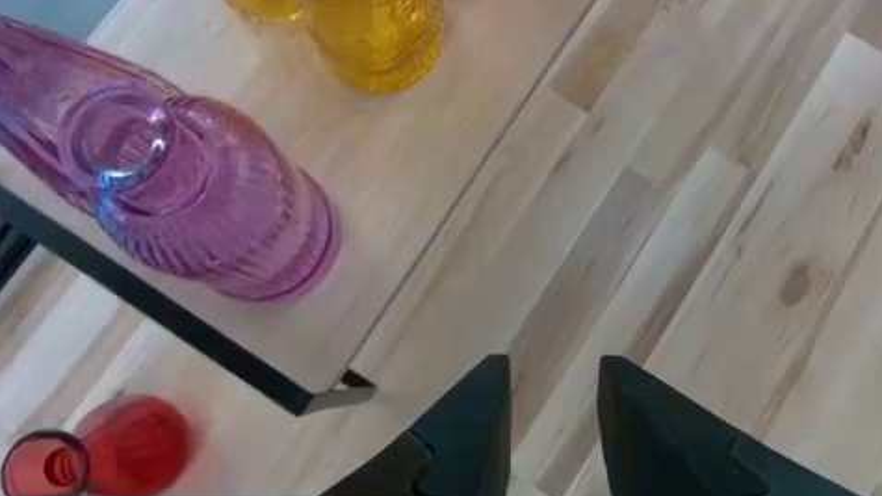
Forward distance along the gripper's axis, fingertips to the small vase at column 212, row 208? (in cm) 8.5 cm.
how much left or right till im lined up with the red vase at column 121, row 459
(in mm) Left by 226 mm.
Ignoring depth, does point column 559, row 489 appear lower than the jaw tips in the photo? Yes.
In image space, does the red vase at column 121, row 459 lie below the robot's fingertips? Yes.
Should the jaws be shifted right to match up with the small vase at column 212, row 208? No.
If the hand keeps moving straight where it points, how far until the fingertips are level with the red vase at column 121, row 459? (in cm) 18.1 cm.
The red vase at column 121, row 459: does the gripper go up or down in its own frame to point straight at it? Down.
